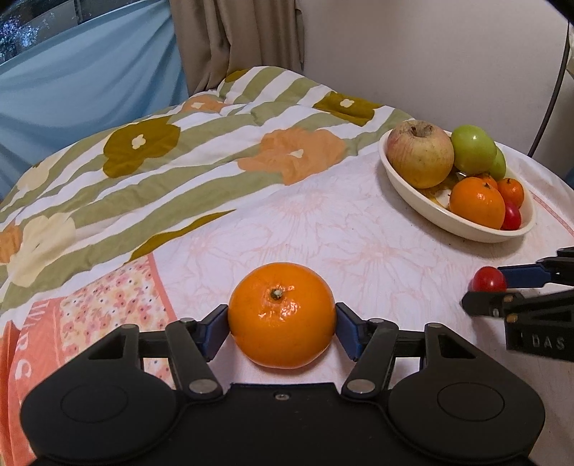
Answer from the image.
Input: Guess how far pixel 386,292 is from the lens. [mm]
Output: 180
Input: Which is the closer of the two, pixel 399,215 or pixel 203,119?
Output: pixel 399,215
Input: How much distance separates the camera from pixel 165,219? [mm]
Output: 504
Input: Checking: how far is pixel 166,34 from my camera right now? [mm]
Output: 863
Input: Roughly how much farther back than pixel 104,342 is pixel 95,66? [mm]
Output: 677
